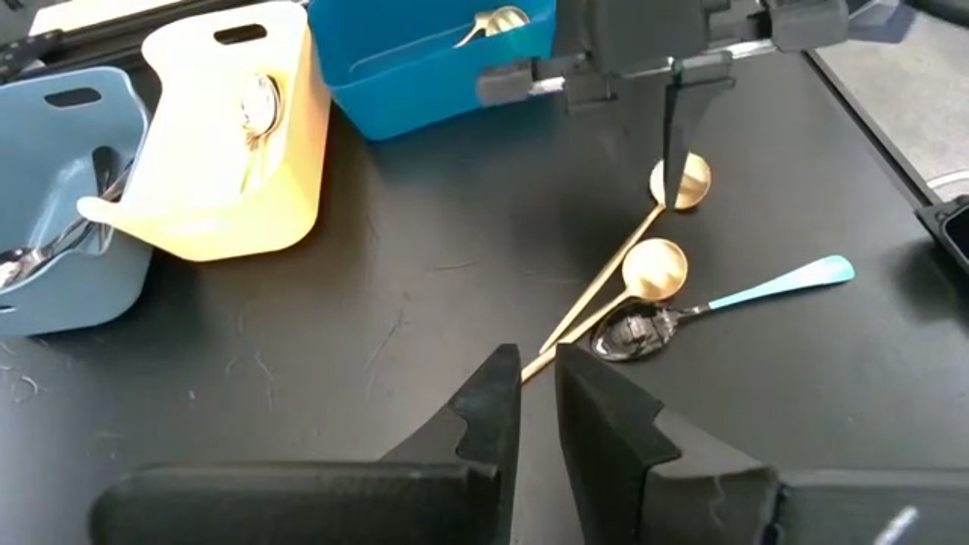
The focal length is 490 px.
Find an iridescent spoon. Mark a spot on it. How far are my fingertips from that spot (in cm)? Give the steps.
Where the fingertips would meet: pixel (534, 363), depth ≈ 11.0 cm
Iridescent spoon: pixel (638, 330), depth ≈ 30.4 cm
Ahead = object depth - fingertip depth = 30.4 - 11.0 = 19.4 cm
Right of the fingertips ≈ 8.2 cm
Down from the fingertips ≈ 1.4 cm
Straight-line distance = √(ahead² + right² + down²) = √(19.4² + 8.2² + 1.4²) = 21.1 cm
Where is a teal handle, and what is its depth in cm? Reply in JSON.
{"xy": [828, 271], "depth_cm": 30.1}
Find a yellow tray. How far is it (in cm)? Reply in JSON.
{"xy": [214, 209], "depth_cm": 32.2}
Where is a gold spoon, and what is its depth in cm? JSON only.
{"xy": [654, 265], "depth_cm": 30.7}
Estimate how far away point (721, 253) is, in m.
0.321
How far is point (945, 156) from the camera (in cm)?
33.0
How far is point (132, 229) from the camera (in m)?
0.329
